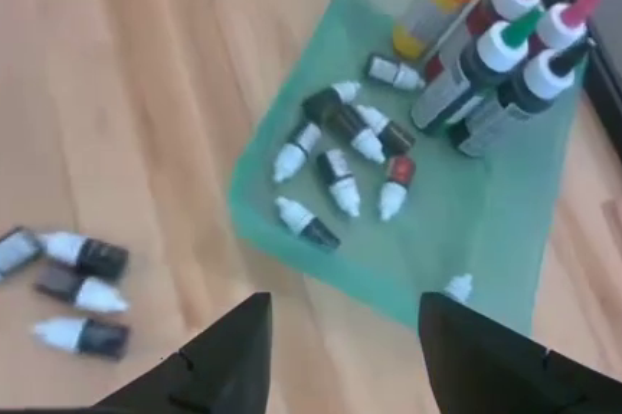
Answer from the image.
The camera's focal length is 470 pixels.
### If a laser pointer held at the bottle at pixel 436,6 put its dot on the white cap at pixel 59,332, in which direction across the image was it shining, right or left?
Left.

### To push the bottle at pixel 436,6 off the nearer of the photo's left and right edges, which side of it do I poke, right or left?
Left.

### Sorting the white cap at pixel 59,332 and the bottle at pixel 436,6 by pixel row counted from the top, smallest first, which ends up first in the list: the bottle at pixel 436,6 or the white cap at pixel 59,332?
The bottle.

